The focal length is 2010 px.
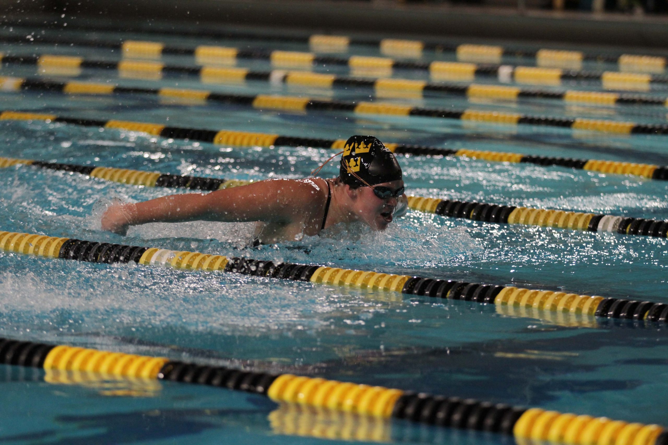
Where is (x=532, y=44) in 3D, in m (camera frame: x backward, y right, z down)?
(-23.42, 2.32, -2.08)

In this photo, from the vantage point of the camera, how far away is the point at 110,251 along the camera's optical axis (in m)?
7.81

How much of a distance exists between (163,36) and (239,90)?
25.5 ft

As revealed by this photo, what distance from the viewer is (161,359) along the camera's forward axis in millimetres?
5543

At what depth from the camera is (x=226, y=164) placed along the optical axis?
12.0 meters

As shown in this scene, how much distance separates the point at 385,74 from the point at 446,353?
536 inches

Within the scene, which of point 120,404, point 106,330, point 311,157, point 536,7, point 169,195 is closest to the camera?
point 120,404

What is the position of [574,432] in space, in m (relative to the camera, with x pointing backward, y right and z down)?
(-4.66, 0.56, 0.49)

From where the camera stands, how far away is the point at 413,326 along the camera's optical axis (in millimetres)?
6539

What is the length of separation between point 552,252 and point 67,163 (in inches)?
160

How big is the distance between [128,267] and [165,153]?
491cm

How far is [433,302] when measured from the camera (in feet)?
23.1

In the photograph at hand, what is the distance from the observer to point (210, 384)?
532cm

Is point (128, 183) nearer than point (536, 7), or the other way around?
point (128, 183)

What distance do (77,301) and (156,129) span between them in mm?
6800

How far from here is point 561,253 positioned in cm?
859

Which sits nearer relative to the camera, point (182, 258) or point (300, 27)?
point (182, 258)

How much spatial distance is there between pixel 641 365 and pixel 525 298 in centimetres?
119

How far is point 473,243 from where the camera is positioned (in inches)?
348

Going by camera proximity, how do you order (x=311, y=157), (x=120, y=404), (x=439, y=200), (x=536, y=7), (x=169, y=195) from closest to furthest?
1. (x=120, y=404)
2. (x=169, y=195)
3. (x=439, y=200)
4. (x=311, y=157)
5. (x=536, y=7)

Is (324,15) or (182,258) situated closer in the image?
(182,258)

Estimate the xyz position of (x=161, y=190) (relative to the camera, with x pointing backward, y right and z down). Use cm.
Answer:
(-1055, -90, -17)

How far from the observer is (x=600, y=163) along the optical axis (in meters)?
11.7
